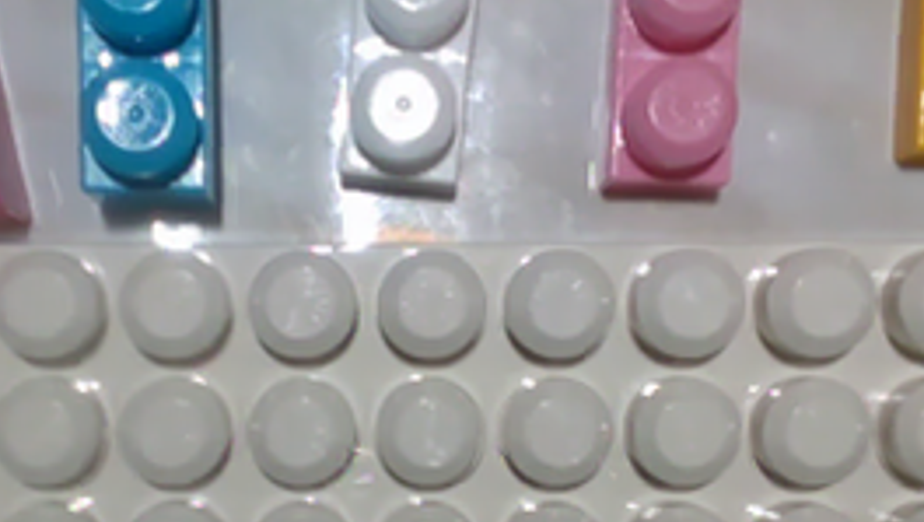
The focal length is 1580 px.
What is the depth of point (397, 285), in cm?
38.6
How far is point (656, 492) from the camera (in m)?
0.40
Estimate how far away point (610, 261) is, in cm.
40.1
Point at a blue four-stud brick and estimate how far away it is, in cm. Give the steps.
Pixel: (124, 141)
Edge pixels: (81, 10), (210, 7)
Span in the image = √((210 − 81)² + (10 − 7)²) = 129 px
Physical span ≈ 3.2 cm
Distance = focal length × physical span / span in the image = 1580 × 3.2 / 129 = 39.2 cm
